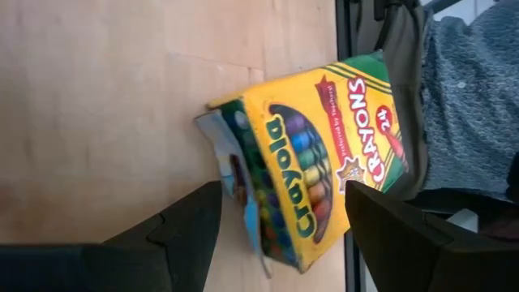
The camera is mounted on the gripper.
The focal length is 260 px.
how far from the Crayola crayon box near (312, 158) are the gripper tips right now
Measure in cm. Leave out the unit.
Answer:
1.9
